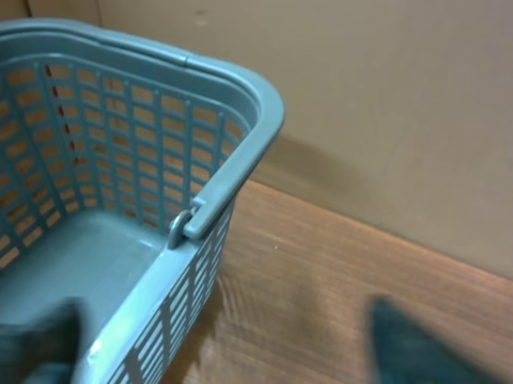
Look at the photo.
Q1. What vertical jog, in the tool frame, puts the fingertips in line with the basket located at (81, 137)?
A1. Go 5.0 cm down.

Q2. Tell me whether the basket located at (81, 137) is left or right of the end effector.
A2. For the basket located at (81, 137), it's left.

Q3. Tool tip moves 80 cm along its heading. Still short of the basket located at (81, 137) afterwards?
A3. no

